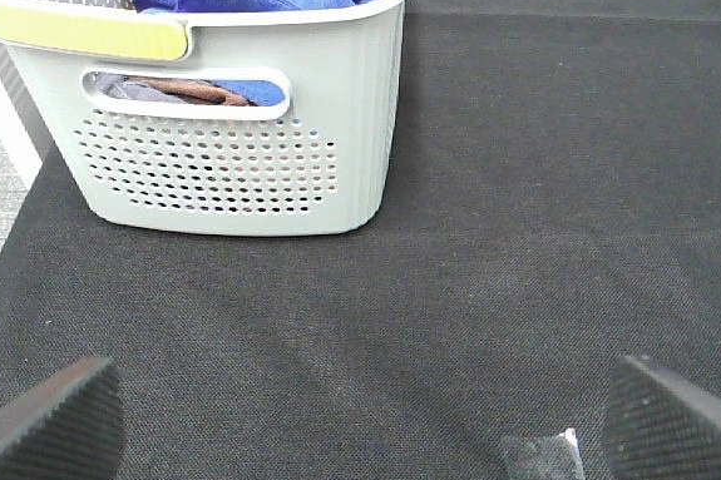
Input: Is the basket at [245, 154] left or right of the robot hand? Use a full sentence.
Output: To reach the basket at [245, 154], the hand has to go left.
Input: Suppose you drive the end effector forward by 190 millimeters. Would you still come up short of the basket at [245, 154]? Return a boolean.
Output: true
